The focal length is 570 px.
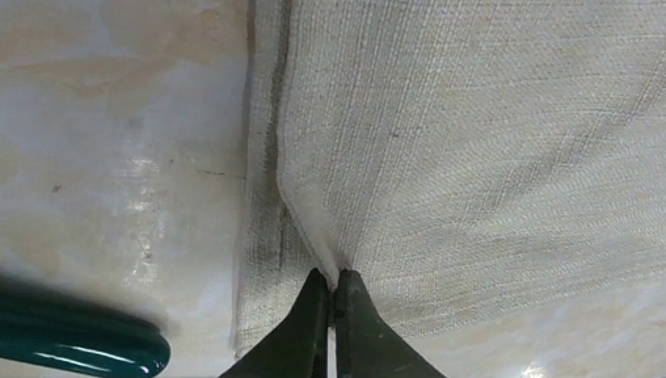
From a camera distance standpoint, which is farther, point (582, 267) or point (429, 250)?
point (582, 267)

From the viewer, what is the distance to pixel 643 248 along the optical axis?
203mm

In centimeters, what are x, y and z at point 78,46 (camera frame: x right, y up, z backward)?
(-4.3, 2.4, -9.6)

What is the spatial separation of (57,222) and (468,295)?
0.423 ft

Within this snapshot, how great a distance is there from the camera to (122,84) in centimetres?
10.3

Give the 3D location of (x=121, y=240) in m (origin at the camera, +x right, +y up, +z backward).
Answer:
(-0.049, -0.012, -0.129)

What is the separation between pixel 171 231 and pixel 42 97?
4.3 centimetres

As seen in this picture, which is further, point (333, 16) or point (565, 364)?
point (565, 364)

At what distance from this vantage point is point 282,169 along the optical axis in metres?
0.127

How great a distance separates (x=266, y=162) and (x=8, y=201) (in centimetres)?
5.3

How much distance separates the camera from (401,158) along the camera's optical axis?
135mm

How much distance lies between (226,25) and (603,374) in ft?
0.908

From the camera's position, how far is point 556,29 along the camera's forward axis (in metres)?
0.121

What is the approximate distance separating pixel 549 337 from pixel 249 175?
0.170 metres

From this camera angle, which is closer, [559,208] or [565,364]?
[559,208]

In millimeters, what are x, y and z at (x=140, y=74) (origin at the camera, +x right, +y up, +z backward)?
(-35, 21, -103)

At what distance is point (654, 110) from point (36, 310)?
0.534ft

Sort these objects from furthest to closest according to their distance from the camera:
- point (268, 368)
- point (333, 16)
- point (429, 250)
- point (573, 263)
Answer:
point (573, 263), point (429, 250), point (333, 16), point (268, 368)

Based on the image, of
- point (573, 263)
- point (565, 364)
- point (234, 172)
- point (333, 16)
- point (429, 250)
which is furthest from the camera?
point (565, 364)

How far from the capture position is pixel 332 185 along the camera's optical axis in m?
0.135

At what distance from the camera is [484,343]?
221 millimetres

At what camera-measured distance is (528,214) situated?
0.545 feet

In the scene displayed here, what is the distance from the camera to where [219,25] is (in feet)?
0.329
